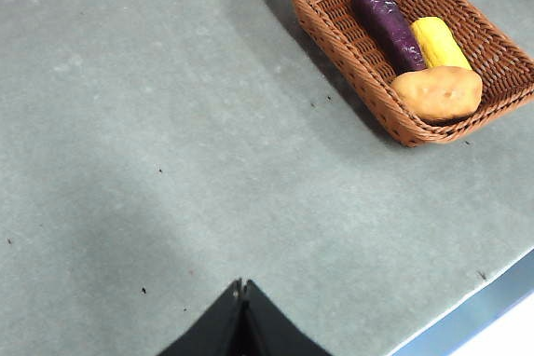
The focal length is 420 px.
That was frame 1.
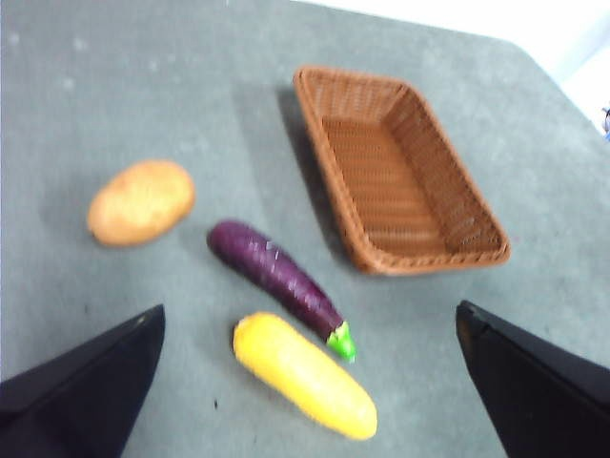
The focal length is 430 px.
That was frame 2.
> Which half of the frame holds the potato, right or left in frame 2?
left
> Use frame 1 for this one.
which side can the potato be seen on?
right
